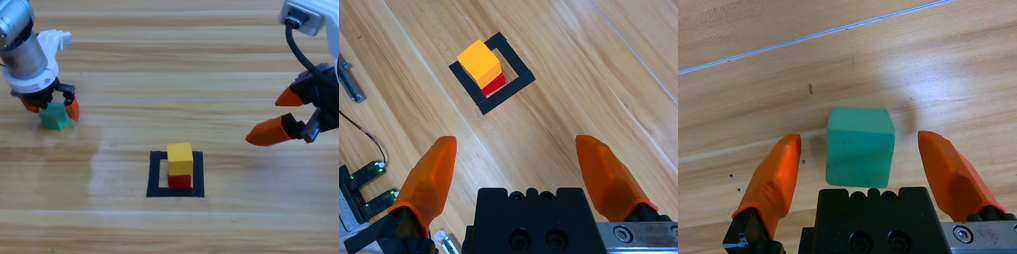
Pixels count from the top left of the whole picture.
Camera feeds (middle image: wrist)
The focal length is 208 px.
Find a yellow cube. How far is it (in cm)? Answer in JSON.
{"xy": [479, 63], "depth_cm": 25.7}
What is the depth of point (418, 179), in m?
0.10
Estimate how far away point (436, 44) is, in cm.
34.8
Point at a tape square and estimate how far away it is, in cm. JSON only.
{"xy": [517, 67], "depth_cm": 33.7}
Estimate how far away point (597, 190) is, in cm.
11.3
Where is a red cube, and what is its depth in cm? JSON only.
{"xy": [495, 84], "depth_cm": 31.1}
